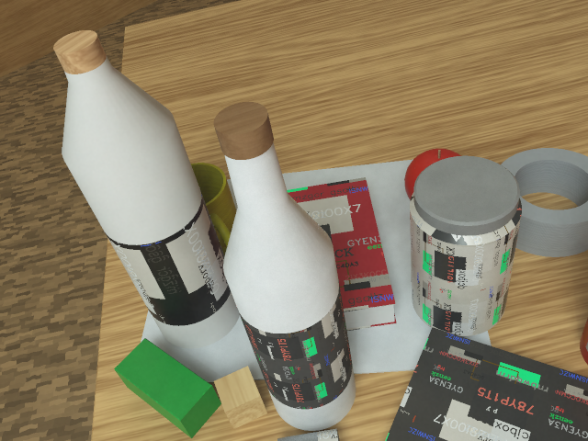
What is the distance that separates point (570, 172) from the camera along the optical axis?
2.028 feet

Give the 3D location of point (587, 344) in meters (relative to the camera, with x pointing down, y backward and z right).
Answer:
(0.105, -0.495, 0.250)

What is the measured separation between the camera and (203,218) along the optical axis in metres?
0.498

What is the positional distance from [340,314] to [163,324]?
212 mm

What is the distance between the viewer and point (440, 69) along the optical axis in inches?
33.70

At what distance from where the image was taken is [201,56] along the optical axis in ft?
3.270

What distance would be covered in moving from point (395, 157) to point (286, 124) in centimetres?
17.3

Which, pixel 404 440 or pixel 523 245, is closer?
pixel 404 440

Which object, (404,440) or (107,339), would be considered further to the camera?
(107,339)

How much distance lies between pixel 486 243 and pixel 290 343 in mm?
169

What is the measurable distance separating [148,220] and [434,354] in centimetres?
27.5

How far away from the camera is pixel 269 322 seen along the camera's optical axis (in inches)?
15.19

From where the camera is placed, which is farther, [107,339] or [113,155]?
[107,339]

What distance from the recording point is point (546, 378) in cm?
48.8

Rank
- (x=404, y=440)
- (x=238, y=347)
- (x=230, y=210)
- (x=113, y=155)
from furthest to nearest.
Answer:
(x=230, y=210) > (x=238, y=347) > (x=404, y=440) > (x=113, y=155)

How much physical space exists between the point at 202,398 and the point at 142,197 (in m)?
0.186

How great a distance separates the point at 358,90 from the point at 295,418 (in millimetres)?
517

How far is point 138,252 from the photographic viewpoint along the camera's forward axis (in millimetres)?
476

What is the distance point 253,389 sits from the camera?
0.502 metres

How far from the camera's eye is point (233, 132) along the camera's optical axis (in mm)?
305

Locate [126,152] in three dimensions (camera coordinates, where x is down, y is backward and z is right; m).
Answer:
(-0.048, -0.412, -0.119)

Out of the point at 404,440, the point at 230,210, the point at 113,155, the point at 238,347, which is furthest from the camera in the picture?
the point at 230,210

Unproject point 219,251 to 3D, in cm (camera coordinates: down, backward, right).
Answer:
(2.8, -53.7, -6.9)
